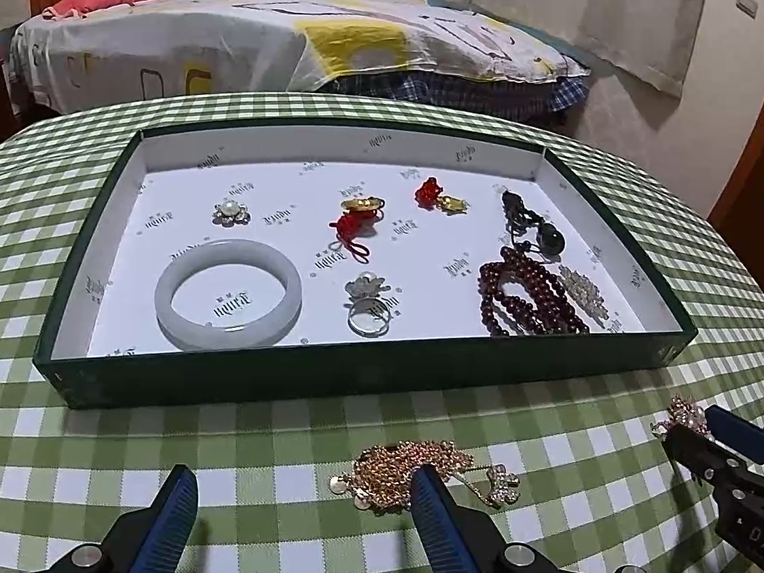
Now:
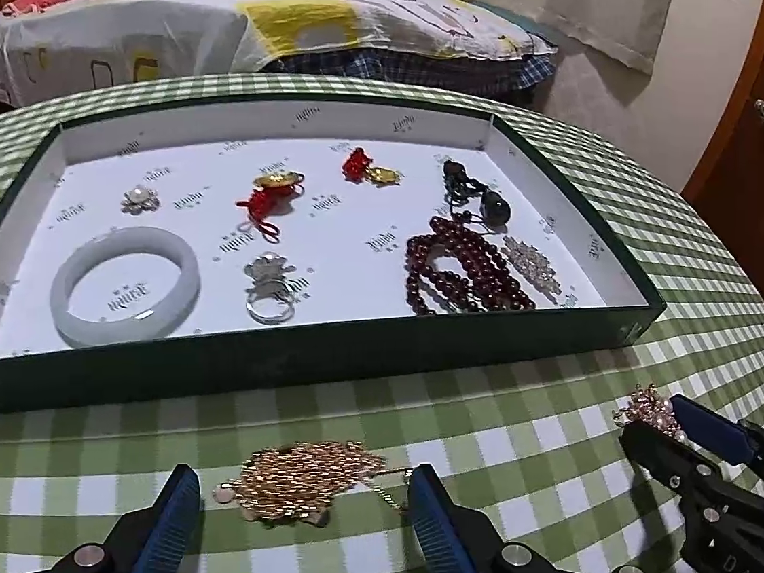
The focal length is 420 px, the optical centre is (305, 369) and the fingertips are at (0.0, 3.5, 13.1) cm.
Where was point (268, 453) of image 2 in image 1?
[378, 450]
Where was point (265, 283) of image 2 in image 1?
[363, 300]
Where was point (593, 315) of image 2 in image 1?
[638, 339]
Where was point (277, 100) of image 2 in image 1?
[349, 126]
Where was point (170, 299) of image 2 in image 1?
[279, 310]
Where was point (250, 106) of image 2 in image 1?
[326, 130]
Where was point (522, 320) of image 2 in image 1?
[583, 342]
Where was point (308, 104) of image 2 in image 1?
[379, 131]
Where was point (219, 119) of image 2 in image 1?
[295, 140]
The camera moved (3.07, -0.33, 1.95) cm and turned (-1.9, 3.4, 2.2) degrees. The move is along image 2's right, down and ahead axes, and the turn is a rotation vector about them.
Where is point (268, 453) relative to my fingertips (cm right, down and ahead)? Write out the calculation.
In image 1: (378, 450)
Lens distortion: small
Without the rotation = (378, 450) rotated by (1.9, -3.4, -2.2) degrees = (355, 433)
Disparity in x = 355 - 268 = 87 px
Pixels from centre = 355 - 305 = 50 px
Depth = (focal length * move right - pixels from centre * move ahead) / disparity = (420 * 3.07 - 50 * 1.95) / 87 = (1289.4 - 97.5) / 87 = 1191.9 / 87 = 13.7 cm
Right of the camera = (x - centre x) * depth / focal length = (268 - 305) * 13.7 / 420 = -1.2 cm
Down from the camera = (y - centre y) * depth / focal length = (453 - 369) * 13.7 / 420 = 2.7 cm
Offset = (right, down, depth) - fingertips = (-1.2, 2.7, 13.7) - (0.0, 3.5, 13.1) = (-1.2, -0.8, 0.6) cm
Would the fingertips close on that exact spot? maybe
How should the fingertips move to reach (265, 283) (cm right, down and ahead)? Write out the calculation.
In image 1: (363, 300)
Lens distortion: small
Without the rotation = (363, 300) rotated by (1.9, -3.4, -2.2) degrees = (335, 284)
Disparity in x = 335 - 265 = 70 px
Pixels from centre = 335 - 305 = 30 px
Depth = (focal length * move right - pixels from centre * move ahead) / disparity = (420 * 3.07 - 30 * 1.95) / 70 = (1289.4 - 58.5) / 70 = 1230.9 / 70 = 17.6 cm
Right of the camera = (x - centre x) * depth / focal length = (265 - 305) * 17.6 / 420 = -1.7 cm
Down from the camera = (y - centre y) * depth / focal length = (283 - 369) * 17.6 / 420 = -3.6 cm
Offset = (right, down, depth) - fingertips = (-1.7, -3.6, 17.6) - (0.0, 3.5, 13.1) = (-1.7, -7.1, 4.5) cm
Would the fingertips close on that exact spot? no
